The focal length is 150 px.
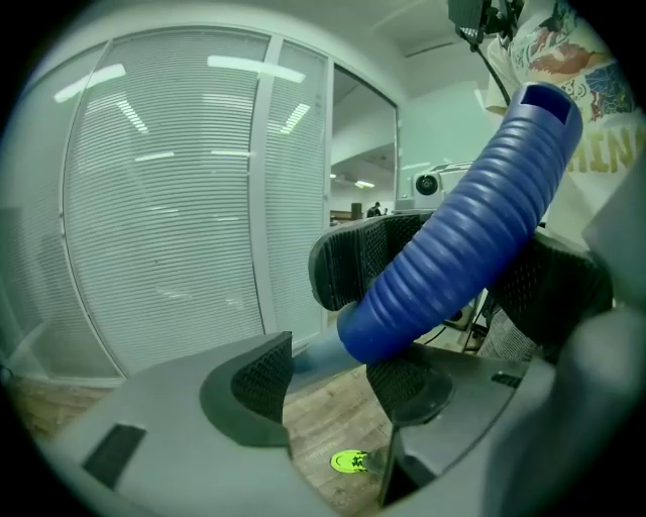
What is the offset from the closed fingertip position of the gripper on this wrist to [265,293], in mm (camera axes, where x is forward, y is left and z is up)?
(860, 420, -180)

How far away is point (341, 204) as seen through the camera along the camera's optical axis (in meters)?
4.927

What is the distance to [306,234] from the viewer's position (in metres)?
1.048

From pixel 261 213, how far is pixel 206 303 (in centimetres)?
64.3

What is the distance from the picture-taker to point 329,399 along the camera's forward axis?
78.3 cm

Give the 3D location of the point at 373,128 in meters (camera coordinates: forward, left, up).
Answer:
(2.119, -0.809, 2.261)

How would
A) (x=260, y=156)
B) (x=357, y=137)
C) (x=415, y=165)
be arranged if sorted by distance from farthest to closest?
(x=357, y=137), (x=415, y=165), (x=260, y=156)

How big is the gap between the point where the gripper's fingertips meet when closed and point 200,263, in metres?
0.931

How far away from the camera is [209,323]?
0.788m

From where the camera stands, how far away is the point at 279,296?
3.391 ft

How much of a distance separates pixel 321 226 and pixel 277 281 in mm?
499

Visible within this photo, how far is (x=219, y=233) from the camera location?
73.8 cm

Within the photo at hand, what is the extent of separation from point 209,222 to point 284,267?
0.529 meters

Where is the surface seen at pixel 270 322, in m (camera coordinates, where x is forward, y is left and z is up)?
(1.032, 0.420, -0.470)

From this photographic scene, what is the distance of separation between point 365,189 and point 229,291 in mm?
5065

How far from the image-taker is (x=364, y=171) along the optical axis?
168.71 inches

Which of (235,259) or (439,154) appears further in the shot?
(439,154)

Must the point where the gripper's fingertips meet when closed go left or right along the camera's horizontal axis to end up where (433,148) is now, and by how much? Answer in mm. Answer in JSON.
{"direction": "right", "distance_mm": 1042}

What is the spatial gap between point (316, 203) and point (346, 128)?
283.5 centimetres

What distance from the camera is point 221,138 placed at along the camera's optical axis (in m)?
0.604

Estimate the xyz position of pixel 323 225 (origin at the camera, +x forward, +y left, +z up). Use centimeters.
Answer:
(110.8, 2.8, 24.3)

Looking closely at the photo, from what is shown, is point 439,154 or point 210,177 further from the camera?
point 439,154

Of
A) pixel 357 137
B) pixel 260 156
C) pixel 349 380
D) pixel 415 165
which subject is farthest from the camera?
pixel 357 137

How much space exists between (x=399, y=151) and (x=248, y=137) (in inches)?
61.64

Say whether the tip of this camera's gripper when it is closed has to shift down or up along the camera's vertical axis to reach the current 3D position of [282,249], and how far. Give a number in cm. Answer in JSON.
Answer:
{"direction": "up", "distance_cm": 11.0}

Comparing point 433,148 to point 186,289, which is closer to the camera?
point 186,289

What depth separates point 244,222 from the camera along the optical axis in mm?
803
